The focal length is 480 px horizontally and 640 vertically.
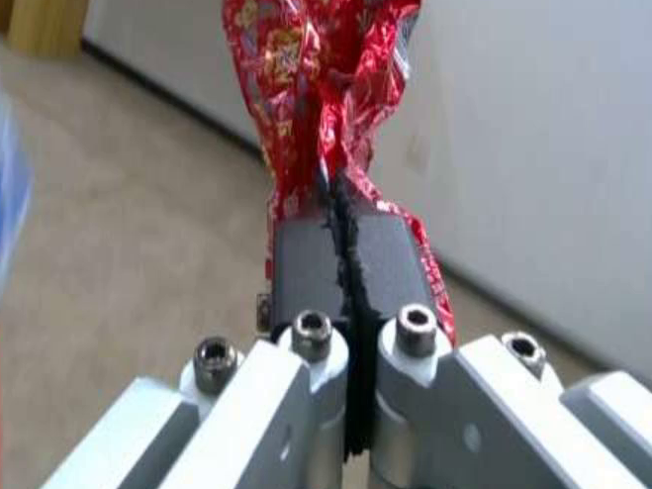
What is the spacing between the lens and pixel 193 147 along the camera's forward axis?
6.119ft

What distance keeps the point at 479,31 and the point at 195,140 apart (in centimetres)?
116.9

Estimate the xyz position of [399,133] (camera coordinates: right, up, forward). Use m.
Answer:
(0.294, 0.344, 1.978)

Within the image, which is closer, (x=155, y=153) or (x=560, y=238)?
(x=155, y=153)

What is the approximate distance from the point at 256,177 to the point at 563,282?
1270 millimetres

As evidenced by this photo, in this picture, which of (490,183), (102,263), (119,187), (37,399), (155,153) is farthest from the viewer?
(490,183)

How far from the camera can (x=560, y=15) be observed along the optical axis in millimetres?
1809

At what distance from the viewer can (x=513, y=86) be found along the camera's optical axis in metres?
1.887

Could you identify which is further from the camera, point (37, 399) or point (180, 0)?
point (180, 0)

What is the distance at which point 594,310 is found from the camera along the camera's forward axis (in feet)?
6.591

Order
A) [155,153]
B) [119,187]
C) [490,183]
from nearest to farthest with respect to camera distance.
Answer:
[119,187]
[155,153]
[490,183]

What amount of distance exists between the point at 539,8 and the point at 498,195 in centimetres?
54.6

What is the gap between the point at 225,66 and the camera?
6.580ft

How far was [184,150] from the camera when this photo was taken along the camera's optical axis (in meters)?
1.793

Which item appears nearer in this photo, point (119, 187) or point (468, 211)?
point (119, 187)

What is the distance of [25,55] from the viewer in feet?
5.737

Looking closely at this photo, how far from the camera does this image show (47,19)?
1779mm

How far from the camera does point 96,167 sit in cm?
134.3

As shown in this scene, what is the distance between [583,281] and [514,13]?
0.836 m

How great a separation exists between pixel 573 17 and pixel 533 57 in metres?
0.165

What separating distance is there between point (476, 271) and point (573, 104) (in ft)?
1.970

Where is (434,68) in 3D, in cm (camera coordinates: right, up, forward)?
(42.5, 52.3, 191.1)

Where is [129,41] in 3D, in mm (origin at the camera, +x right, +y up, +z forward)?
(-881, 683, 2052)
